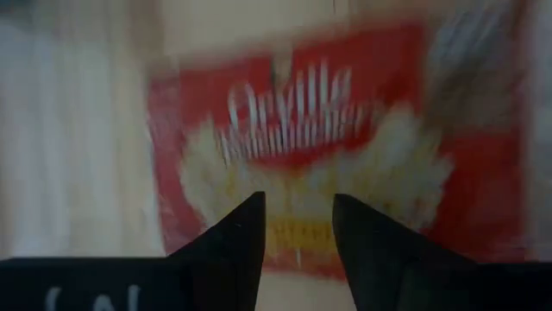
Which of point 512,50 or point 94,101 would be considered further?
point 94,101

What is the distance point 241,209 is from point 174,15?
0.429ft

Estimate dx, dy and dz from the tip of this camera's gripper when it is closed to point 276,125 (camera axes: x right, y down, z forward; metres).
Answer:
(-0.011, -0.032, 0.004)

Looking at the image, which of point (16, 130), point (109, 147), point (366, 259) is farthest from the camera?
point (16, 130)

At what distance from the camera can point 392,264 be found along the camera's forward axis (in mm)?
63

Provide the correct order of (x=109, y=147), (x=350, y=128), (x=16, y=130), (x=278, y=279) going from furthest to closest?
1. (x=16, y=130)
2. (x=109, y=147)
3. (x=278, y=279)
4. (x=350, y=128)

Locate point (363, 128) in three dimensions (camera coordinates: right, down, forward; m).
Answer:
(0.030, -0.010, 0.097)

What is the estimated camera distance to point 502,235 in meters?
0.082

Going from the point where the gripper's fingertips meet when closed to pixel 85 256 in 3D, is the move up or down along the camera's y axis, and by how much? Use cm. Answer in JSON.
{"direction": "down", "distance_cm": 4.9}

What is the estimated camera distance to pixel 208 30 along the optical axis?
0.487ft

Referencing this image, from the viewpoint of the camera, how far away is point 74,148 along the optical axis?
19.7cm

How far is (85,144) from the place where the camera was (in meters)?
0.192

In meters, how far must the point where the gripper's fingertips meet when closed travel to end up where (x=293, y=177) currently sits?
0.012

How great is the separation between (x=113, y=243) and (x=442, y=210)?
0.615 feet

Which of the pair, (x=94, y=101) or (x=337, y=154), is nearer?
(x=337, y=154)

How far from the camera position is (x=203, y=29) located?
5.90 inches

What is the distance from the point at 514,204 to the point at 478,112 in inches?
1.13

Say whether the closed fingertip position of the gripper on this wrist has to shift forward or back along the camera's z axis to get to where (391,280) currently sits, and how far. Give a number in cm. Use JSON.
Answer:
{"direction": "back", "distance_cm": 4.6}

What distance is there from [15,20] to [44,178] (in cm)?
13.7

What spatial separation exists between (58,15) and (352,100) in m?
0.236

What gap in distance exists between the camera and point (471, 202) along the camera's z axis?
85 mm

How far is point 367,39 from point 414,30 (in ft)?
0.048

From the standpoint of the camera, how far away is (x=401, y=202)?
0.094 meters

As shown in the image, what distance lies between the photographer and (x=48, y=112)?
21.2 cm

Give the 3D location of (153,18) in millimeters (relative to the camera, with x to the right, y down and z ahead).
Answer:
(-74, -83, 166)

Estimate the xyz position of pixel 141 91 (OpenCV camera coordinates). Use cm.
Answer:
(-8.3, -4.1, 17.0)
